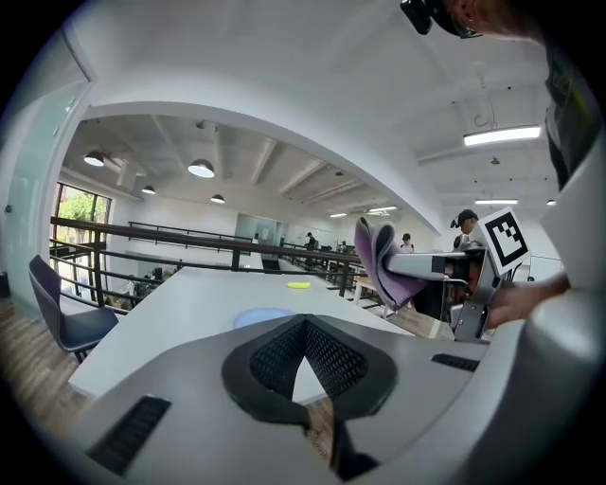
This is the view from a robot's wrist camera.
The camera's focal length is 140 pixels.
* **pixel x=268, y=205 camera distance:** 6.30 meters
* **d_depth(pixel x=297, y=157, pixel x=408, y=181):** 1.60 meters
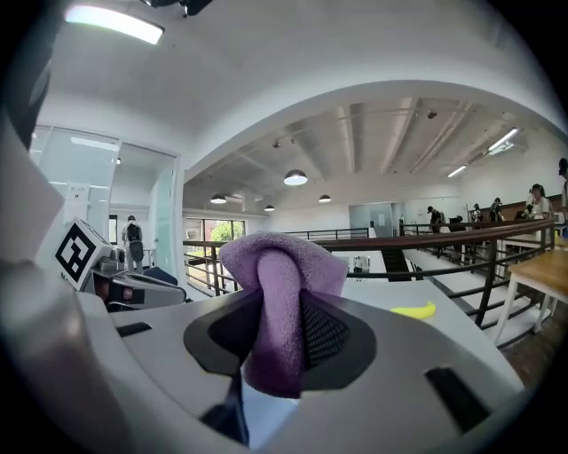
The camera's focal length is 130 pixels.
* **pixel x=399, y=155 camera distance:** 3.67 meters
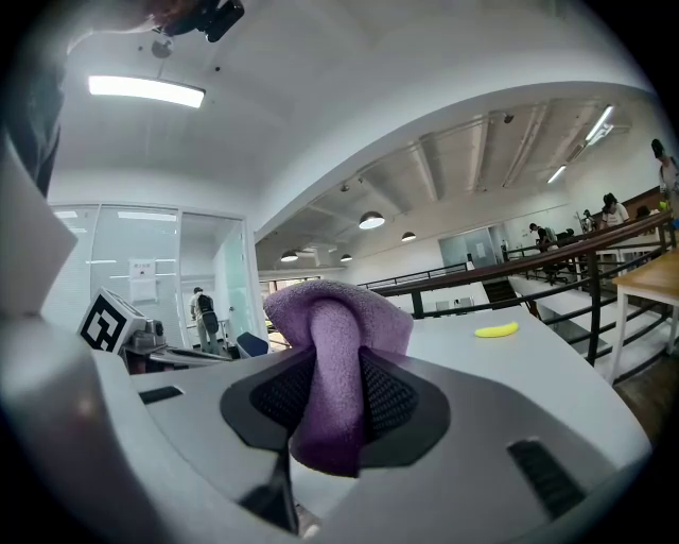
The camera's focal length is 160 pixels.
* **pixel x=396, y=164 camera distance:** 3.51 meters
